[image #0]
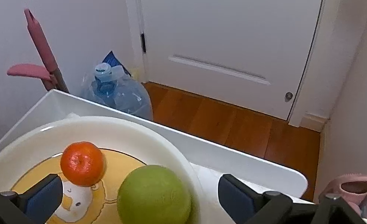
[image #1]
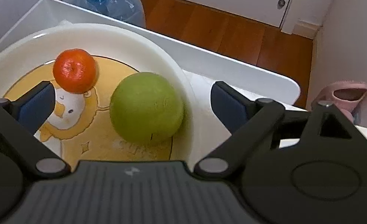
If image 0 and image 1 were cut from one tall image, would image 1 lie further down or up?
down
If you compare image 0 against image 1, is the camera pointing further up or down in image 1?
down
